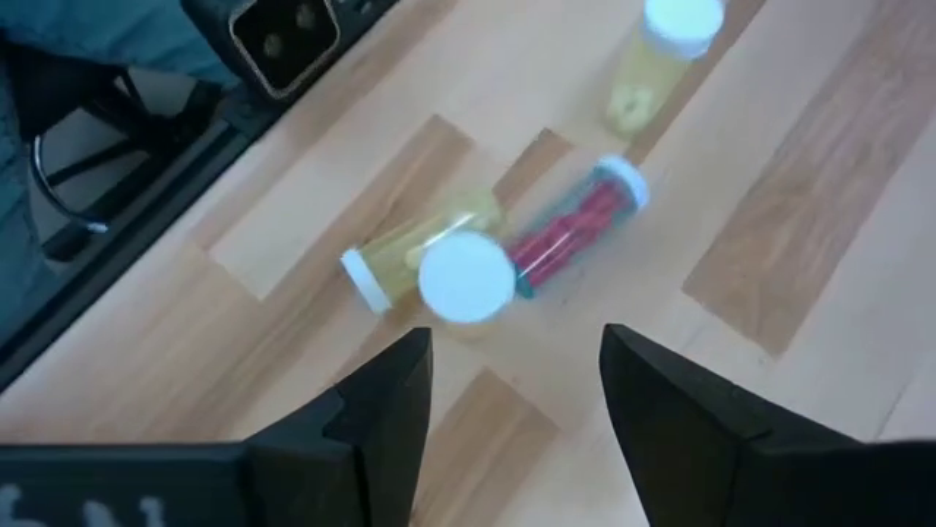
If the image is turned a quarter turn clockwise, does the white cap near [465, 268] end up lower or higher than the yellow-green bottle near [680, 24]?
higher
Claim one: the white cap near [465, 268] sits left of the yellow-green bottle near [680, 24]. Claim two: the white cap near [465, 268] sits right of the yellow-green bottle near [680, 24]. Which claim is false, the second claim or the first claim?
the second claim
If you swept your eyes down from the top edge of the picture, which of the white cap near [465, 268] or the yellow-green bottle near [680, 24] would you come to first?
the yellow-green bottle
